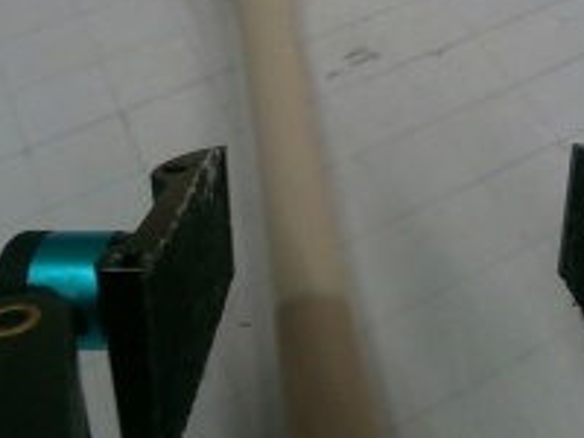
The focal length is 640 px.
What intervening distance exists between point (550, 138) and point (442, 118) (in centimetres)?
2.7

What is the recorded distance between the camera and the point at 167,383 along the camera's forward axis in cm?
7.6

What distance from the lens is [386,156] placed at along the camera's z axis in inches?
6.12

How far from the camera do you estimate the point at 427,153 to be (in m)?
0.155

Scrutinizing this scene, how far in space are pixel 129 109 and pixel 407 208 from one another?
7.6 centimetres

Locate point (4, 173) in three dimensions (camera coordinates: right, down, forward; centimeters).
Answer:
(-7.0, -1.1, 16.0)

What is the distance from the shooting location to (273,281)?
14.1 cm

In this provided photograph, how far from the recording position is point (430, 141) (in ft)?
0.514

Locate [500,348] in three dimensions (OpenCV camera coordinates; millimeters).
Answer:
(44, 27, 133)

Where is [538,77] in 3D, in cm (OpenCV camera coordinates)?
(6.6, -3.8, 16.4)

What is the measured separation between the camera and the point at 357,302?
5.48 inches

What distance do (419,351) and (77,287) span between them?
8.0cm

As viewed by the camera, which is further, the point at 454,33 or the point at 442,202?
the point at 454,33

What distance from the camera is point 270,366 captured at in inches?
5.29

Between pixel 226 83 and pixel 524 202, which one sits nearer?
pixel 524 202

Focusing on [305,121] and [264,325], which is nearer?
[264,325]

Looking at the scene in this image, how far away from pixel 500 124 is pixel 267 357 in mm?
82

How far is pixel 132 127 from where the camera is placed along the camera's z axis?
16.4 centimetres

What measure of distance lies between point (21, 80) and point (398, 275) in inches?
4.44

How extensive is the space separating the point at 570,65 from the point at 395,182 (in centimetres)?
6.2

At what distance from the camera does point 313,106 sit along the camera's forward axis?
163 mm
